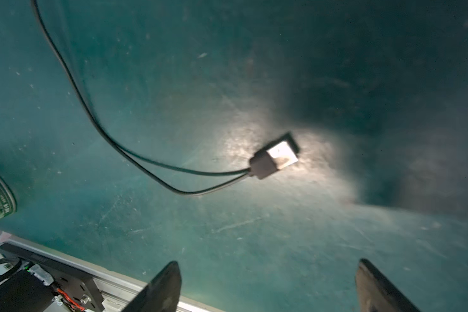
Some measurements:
Looking at this frame, how far are the fingertips from the USB plug @ (271, 160)? Answer in centimetres.
5.4 centimeters
